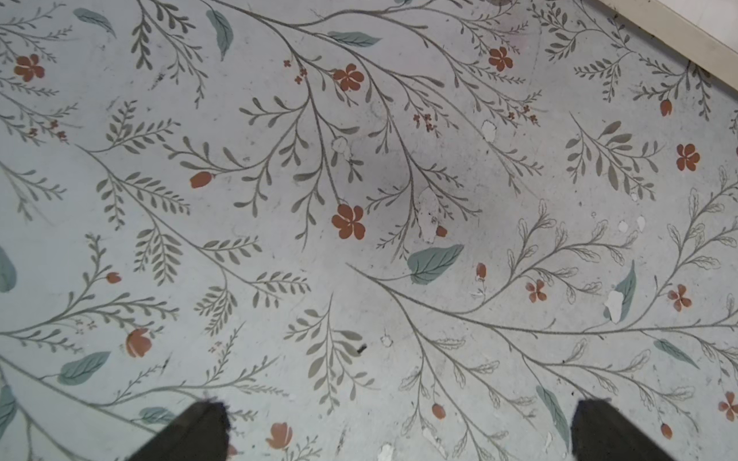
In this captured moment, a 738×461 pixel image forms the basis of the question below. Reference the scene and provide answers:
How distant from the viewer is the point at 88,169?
210mm

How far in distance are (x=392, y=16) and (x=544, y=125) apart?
10.6 cm

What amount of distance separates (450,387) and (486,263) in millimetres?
63

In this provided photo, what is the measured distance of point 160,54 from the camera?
0.214m

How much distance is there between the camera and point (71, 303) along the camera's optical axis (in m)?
0.206

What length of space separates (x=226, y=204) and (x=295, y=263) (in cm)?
4.5

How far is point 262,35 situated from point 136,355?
16.6 cm

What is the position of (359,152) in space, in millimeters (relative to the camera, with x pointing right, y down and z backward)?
(-5, -40, -211)

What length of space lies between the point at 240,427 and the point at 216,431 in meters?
0.120

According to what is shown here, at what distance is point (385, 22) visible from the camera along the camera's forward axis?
0.215 m

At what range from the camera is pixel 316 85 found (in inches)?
8.40

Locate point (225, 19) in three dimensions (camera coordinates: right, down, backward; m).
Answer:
(-0.078, -0.110, -0.215)

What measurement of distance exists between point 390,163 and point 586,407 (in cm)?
14.6

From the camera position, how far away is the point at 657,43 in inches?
8.42

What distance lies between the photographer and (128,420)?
0.203 m

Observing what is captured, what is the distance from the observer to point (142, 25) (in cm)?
21.5

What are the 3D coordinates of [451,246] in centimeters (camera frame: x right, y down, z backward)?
(4.5, 0.7, -20.8)

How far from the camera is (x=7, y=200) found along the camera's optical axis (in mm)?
209
